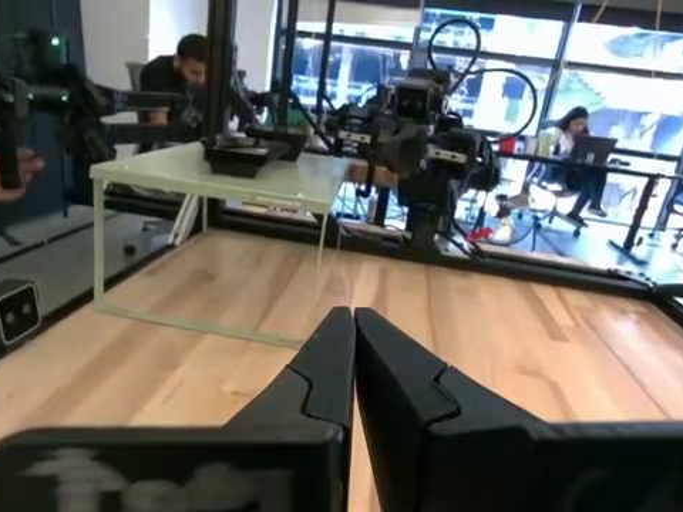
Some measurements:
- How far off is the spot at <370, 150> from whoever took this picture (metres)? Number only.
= 0.604
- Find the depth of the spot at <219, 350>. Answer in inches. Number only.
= 17.2
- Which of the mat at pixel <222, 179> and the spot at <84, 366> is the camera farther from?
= mat at pixel <222, 179>
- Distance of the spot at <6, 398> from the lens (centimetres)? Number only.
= 33.0
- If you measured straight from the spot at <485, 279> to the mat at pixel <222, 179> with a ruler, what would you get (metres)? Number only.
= 0.460
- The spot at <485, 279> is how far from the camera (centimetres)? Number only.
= 73.2
